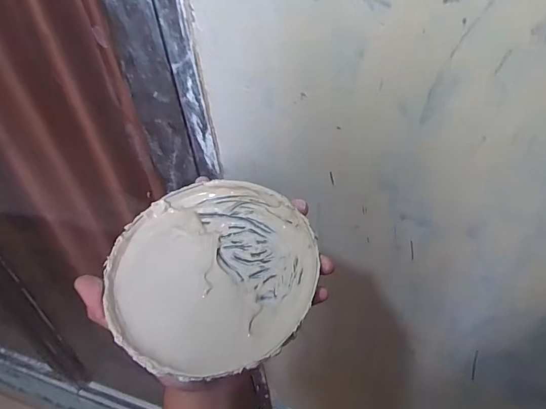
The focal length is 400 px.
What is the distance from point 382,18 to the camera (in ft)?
1.059

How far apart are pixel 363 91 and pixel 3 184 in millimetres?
922

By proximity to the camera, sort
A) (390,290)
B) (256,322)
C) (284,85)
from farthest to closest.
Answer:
(390,290) → (284,85) → (256,322)

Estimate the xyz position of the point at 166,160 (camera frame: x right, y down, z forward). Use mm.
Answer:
(-142, -59, 529)

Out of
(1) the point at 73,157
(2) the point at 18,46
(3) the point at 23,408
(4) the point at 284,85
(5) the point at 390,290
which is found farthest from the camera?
(3) the point at 23,408

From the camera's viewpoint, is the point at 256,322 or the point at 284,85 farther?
the point at 284,85

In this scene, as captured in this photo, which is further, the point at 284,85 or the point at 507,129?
the point at 284,85

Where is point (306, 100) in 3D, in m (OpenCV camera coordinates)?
(0.033, -0.103, 0.394)

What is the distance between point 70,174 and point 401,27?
3.339ft

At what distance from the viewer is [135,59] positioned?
446 mm

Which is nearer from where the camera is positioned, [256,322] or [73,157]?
[256,322]

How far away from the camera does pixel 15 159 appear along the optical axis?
959mm

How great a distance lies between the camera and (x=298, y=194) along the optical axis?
471 millimetres

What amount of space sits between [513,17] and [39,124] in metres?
1.027

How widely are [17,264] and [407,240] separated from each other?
38.94 inches

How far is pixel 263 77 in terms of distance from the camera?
0.394 meters

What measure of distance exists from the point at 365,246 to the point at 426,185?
116mm

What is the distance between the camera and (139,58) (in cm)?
44.3

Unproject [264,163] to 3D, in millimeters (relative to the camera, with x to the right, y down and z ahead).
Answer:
(-10, -48, 464)

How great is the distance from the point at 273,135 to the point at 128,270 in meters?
0.216

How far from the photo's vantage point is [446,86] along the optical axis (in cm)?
33.9

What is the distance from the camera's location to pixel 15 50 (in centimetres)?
89.0

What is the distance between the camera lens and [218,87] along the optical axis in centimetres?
41.7
